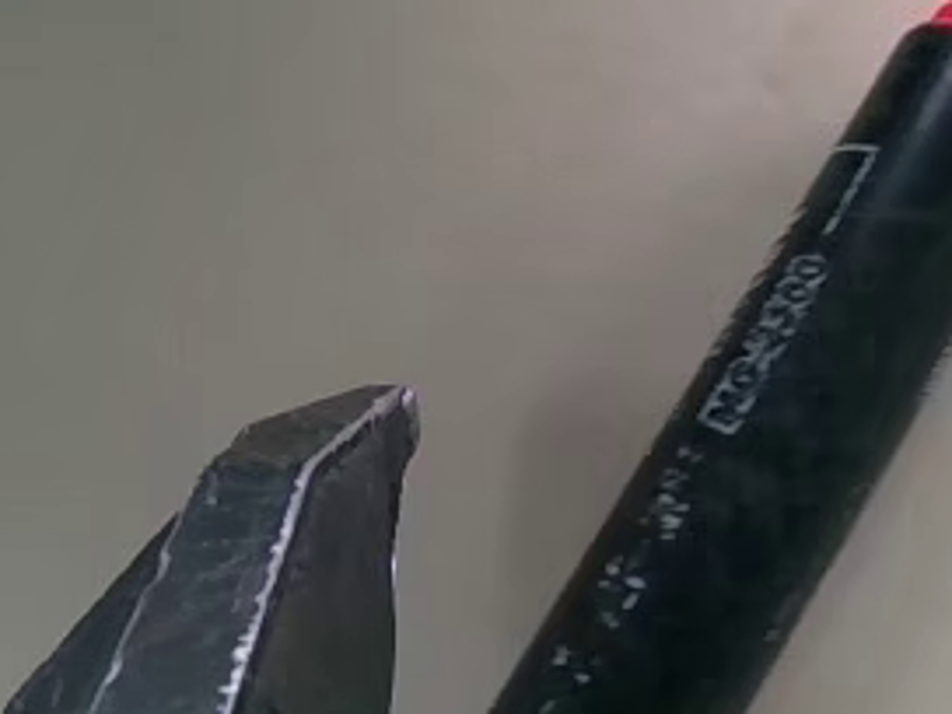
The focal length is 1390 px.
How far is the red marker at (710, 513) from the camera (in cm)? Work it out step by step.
Actual size ~ 1.8 cm
Edges: (638, 469), (820, 580)
Size in pixels = sqrt((820 - 638)**2 + (580 - 469)**2) = 213 px
Distance = focal length * actual size / size in pixels = 1390 * 1.8 / 213 = 11.7 cm
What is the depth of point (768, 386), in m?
0.12
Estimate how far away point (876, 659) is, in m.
0.13
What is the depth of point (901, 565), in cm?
12.9
